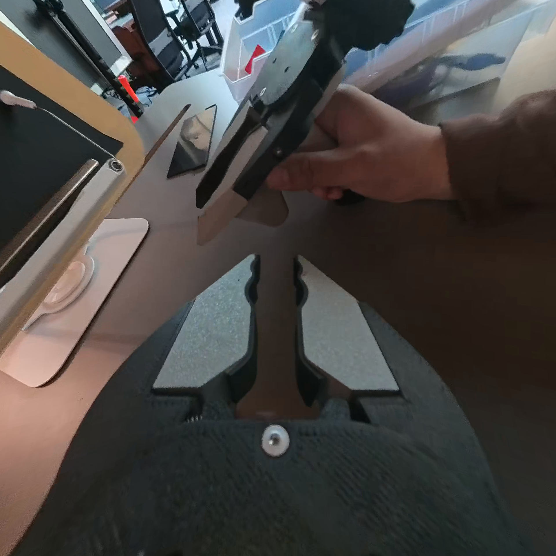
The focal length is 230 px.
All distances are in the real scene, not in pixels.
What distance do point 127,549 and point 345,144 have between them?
0.679 ft

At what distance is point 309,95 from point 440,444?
0.504 ft

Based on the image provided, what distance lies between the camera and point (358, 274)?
190 millimetres

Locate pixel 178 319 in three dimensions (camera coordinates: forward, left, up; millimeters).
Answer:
(86, 37, -15)

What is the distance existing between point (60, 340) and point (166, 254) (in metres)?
0.149

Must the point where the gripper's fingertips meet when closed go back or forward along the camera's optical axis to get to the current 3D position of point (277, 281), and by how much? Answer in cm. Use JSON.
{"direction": "forward", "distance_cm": 5.9}

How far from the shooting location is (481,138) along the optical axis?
148mm

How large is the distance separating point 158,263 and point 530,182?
33.4cm

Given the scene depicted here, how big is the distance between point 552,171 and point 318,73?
0.502 feet

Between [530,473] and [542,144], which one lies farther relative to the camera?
[542,144]

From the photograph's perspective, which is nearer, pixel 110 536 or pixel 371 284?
pixel 110 536

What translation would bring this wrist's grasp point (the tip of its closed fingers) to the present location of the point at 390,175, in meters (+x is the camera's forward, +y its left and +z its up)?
(0.016, -0.082, 0.059)

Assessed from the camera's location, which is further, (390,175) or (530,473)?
(390,175)

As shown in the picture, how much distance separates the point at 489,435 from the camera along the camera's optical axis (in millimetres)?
122

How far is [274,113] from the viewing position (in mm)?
142

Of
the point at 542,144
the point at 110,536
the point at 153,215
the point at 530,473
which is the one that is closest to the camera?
the point at 110,536

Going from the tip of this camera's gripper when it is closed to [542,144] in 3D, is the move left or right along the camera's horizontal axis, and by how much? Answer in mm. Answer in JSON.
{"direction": "right", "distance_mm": 156}

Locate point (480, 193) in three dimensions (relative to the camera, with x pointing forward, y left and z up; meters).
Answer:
(0.164, -0.143, 0.060)

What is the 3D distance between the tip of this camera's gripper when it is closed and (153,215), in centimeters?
26.8

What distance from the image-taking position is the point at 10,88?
20.5cm

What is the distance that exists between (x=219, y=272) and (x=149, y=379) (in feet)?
0.588

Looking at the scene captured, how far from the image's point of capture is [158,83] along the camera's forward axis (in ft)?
7.015

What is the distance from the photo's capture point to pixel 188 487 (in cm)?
4.3

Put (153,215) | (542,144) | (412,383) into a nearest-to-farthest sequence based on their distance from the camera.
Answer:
(412,383) → (542,144) → (153,215)

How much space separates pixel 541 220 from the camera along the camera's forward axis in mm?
164

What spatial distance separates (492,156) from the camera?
0.491 ft

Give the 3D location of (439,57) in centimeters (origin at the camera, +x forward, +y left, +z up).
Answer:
(23.5, -16.2, 22.2)
